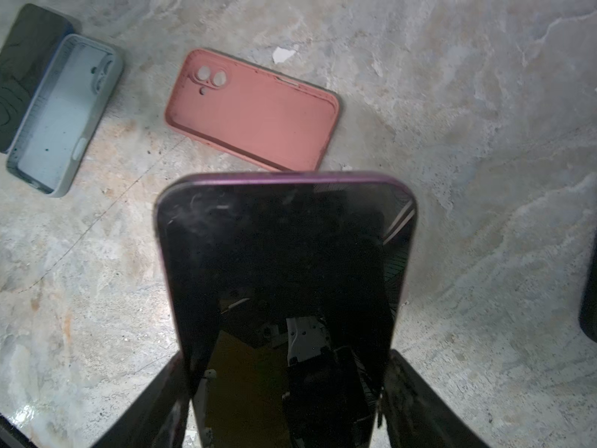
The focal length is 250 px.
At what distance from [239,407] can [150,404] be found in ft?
0.119

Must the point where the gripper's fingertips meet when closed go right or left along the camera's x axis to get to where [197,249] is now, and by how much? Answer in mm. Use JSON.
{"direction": "left", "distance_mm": 21}

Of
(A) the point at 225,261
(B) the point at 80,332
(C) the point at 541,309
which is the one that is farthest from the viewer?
(B) the point at 80,332

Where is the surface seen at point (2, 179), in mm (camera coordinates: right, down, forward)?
(-311, -44, 248)

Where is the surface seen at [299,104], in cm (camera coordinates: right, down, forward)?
(0.0, -9.9, 22.0)

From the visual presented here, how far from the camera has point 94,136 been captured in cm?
24.1

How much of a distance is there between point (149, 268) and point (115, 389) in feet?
0.332

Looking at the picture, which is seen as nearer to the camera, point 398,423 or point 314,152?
point 398,423

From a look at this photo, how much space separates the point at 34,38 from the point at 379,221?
39.5 centimetres

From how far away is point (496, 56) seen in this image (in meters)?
0.207

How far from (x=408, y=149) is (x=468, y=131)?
47 millimetres

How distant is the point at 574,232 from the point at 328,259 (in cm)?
22.2

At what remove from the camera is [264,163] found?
0.713 ft

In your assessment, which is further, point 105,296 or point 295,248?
point 105,296

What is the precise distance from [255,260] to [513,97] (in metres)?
0.245

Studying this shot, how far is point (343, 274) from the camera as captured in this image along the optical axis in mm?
75

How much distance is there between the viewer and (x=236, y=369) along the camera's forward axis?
0.086 metres

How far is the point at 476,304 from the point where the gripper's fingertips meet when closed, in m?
0.166

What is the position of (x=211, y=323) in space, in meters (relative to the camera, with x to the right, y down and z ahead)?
(-0.027, 0.029, 0.077)

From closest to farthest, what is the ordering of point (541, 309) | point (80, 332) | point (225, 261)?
point (225, 261) < point (541, 309) < point (80, 332)

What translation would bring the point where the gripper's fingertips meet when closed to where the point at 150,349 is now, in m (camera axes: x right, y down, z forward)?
(-0.123, 0.053, 0.119)

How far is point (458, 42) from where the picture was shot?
211mm

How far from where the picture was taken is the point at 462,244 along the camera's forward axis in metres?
0.196

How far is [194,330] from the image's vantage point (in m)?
0.077

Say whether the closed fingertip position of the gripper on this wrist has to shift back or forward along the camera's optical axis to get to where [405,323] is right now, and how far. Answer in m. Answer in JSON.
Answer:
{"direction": "forward", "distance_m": 0.100}

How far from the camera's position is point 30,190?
243 mm

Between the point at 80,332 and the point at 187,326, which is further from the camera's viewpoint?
the point at 80,332
